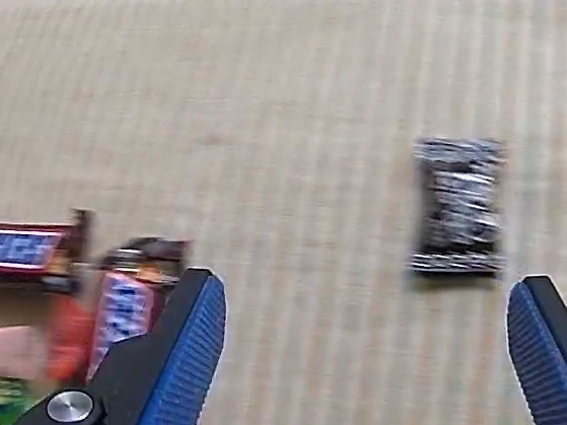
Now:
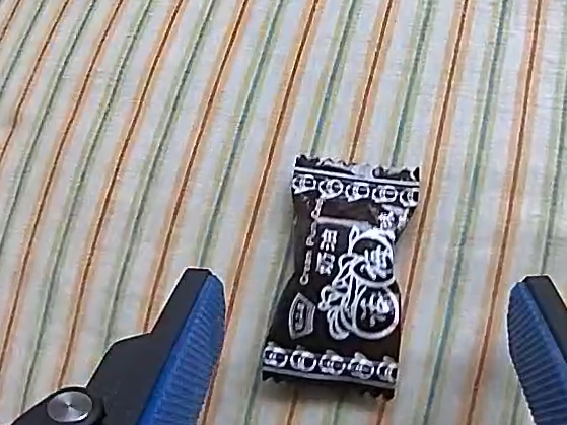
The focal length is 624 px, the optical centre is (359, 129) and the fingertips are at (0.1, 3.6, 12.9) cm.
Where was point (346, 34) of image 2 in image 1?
[438, 60]
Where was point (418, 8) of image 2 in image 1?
[483, 38]
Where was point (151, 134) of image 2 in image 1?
[318, 137]
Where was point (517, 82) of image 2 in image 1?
[552, 78]
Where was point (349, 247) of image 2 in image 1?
[462, 188]
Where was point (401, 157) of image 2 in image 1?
[486, 132]
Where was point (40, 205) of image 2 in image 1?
[243, 195]
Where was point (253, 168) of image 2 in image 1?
[392, 150]
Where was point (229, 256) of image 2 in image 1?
[383, 207]
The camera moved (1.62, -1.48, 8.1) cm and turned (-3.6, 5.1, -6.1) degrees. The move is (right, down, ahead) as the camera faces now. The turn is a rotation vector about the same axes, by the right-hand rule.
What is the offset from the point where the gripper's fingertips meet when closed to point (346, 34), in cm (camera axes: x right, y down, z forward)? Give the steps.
Same point in image 1: (438, 60)
Lens distortion: small
With the camera's turn undone = (438, 60) rotated by (3.6, -5.1, 6.1) degrees = (392, 27)
Parallax in x = 392 − 346 = 46 px
Pixels from centre = 392 − 359 = 33 px
Depth = (focal length × move right − pixels from centre × move ahead) / parallax = (624 × 1.62 − 33 × 8.1) / 46 = (1010.88 − 267.3) / 46 = 743.58 / 46 = 16.2 cm
Right of the camera = (x − centre x) × depth / focal length = (346 − 359) × 16.2 / 624 = -0.3 cm
Down from the camera = (y − centre y) × depth / focal length = (34 − 129) × 16.2 / 624 = -2.5 cm
From the fingertips = (right, down, depth) − fingertips = (-0.3, -2.5, 16.2) − (0.1, 3.6, 12.9) = (-0.4, -6.1, 3.3) cm
Is that point where the fingertips would close? no
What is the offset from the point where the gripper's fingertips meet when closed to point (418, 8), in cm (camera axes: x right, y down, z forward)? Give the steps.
Same point in image 1: (483, 38)
Lens distortion: too large to triangulate
Estimated depth ≈ 15.5 cm
Right of the camera = (x − centre x) × depth / focal length = (418 − 359) × 15.5 / 624 = 1.5 cm
Down from the camera = (y − centre y) × depth / focal length = (8 − 129) × 15.5 / 624 = -3.0 cm
From the fingertips = (right, down, depth) − fingertips = (1.5, -3.0, 15.5) − (0.1, 3.6, 12.9) = (1.4, -6.6, 2.6) cm
Is that point where the fingertips would close? no
